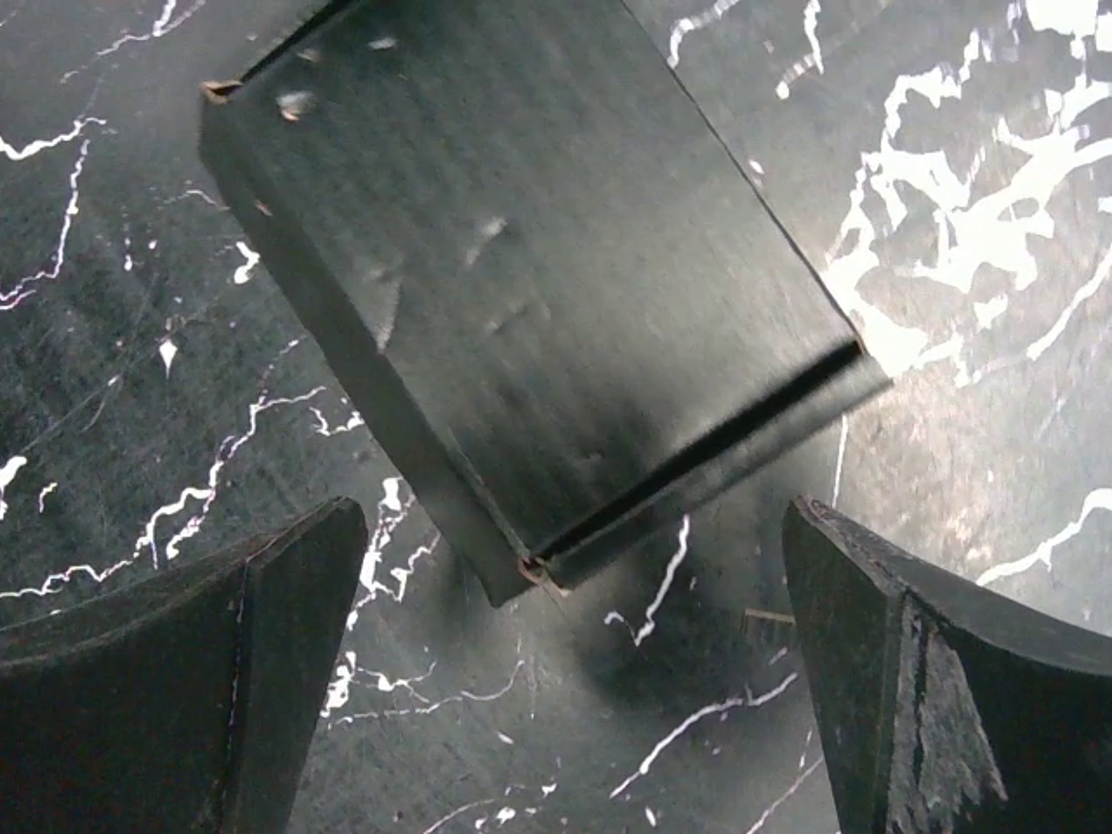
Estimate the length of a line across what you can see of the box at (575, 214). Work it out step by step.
Actual span ≈ 9.8 cm
Edge pixels: (338, 376), (707, 126)
Apparent span = √((707 - 338)² + (376 - 126)²) = 446 px
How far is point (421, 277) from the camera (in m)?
0.153
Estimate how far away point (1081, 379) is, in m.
0.163
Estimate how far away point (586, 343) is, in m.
0.149
